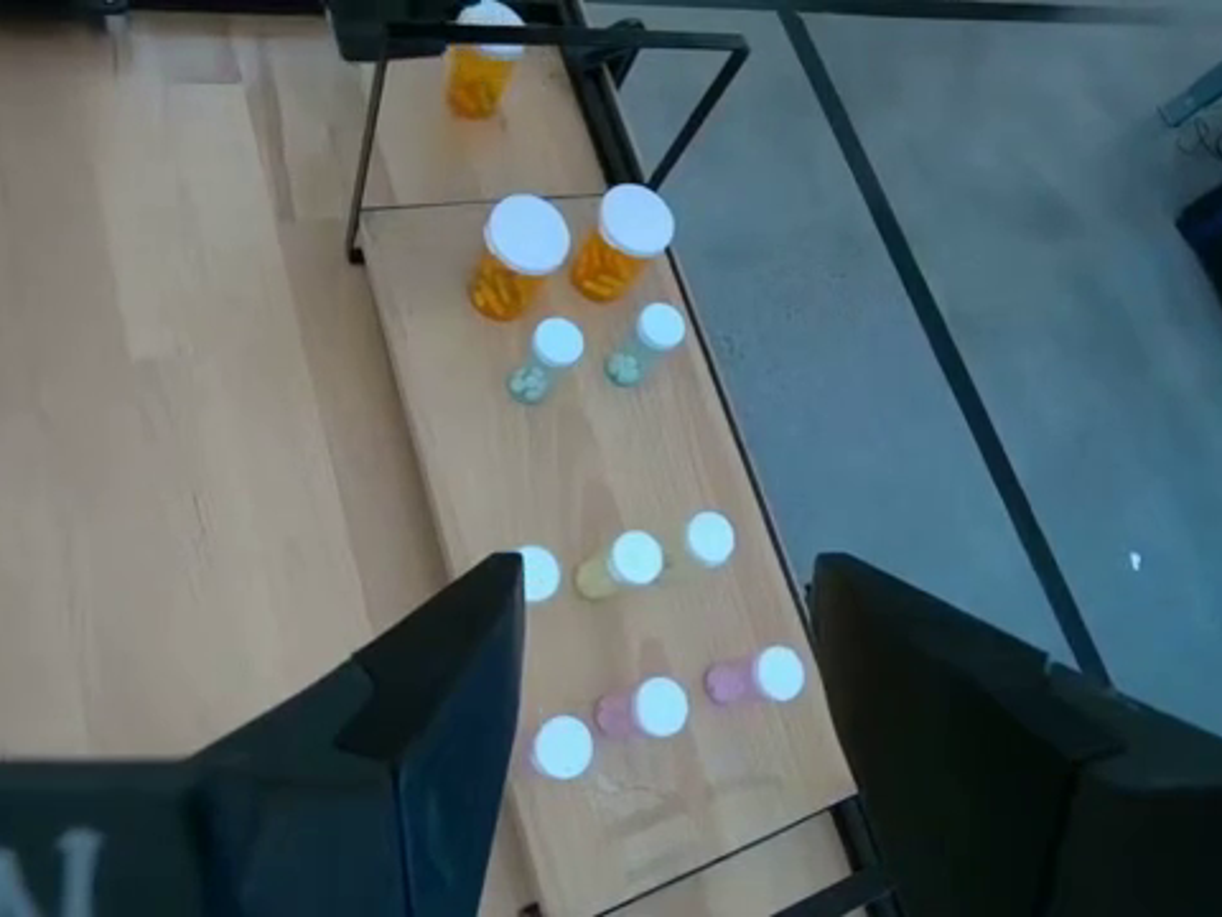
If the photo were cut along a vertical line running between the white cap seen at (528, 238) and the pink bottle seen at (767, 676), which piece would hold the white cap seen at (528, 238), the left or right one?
Left.

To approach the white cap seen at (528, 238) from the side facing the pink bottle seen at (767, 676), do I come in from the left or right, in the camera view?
Right.

